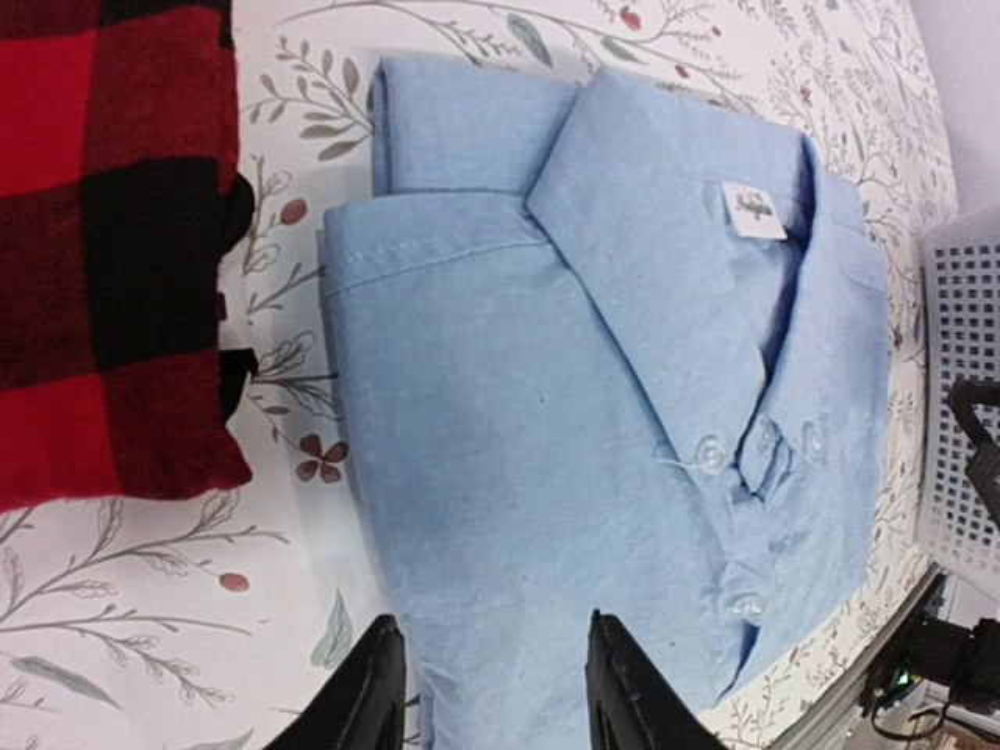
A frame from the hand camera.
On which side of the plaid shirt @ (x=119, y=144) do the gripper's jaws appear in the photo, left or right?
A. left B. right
B
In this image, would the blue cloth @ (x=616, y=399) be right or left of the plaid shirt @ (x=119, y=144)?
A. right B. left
A
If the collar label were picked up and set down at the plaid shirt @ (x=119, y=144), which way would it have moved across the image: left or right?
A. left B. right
A
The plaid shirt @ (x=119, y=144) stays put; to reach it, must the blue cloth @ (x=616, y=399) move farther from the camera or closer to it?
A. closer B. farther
A
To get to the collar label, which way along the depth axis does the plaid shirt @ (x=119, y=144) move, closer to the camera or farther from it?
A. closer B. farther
B
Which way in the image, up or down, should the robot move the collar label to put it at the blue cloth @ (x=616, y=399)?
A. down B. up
A
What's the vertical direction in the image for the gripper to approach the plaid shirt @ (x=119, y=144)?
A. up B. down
A
